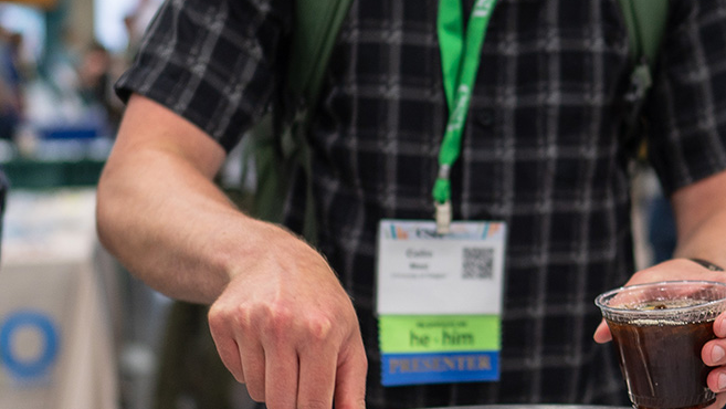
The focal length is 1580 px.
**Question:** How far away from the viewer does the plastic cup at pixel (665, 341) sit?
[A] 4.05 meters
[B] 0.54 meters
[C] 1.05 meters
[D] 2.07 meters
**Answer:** C

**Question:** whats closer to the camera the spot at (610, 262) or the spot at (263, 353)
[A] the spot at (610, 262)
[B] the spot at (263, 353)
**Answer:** B

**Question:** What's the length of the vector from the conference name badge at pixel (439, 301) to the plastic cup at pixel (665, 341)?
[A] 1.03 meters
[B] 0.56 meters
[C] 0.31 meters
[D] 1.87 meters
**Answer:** C

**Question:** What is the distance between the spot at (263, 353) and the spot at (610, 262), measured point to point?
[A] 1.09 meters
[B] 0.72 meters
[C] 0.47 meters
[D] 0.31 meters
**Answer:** C

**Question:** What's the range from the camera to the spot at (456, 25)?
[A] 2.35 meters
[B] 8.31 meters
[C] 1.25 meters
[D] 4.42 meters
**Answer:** C

